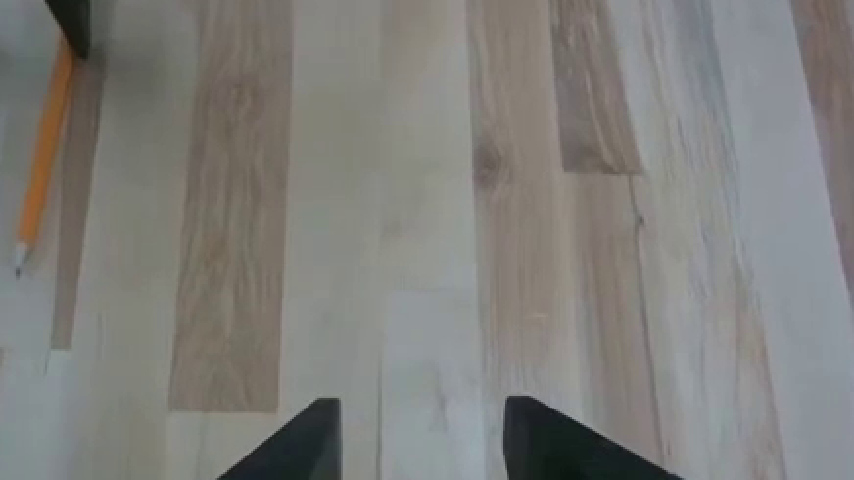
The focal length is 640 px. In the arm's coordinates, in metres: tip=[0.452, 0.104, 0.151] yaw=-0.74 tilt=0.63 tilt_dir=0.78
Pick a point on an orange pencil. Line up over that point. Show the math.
Orange pencil: at (61, 71)
Where the gripper would land: (372, 458)
Gap right in the picture: about -0.150 m
Gap up in the picture: about 0.179 m
Picture right, in the arm's axes = (cos(yaw), sin(yaw)) = (cos(-0.74), sin(-0.74)) = (0.738, -0.674)
Picture up, in the arm's axes = (-sin(yaw), cos(yaw)) = (0.674, 0.738)
Move = gap right * picture right + gap up * picture up = -0.150 * (0.738, -0.674) + 0.179 * (0.674, 0.738) = (0.010, 0.233) m
New position = tip + move = (0.452, 0.104) + (0.010, 0.233) = (0.462, 0.337) m
Length of the move = sqrt(0.010^2 + 0.233^2) = 0.233 m
Lined up before the move (within 0.02 m)? 0.233 >= 0.02, so no
